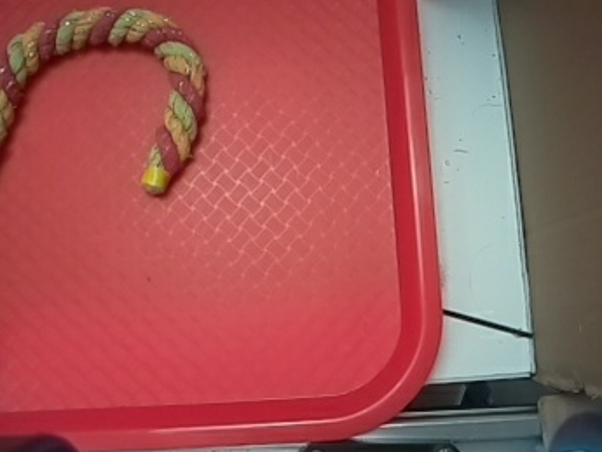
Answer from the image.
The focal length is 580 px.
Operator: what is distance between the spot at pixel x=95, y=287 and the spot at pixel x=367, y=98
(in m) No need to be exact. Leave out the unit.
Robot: 0.17
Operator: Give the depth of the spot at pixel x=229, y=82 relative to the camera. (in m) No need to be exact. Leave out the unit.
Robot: 0.31
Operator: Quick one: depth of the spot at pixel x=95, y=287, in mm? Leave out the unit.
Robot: 298
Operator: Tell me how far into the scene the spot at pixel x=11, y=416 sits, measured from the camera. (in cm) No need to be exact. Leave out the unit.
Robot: 29
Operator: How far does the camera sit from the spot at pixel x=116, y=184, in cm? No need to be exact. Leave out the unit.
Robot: 31
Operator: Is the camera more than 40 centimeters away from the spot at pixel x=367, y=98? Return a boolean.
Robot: false
